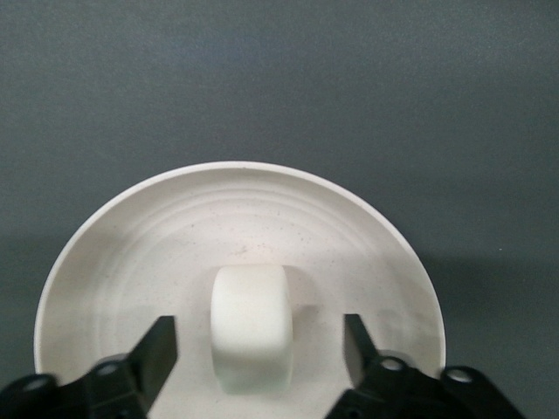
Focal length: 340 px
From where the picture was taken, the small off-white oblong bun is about 145mm away.
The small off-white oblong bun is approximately 36mm in width.
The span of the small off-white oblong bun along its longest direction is 58mm.
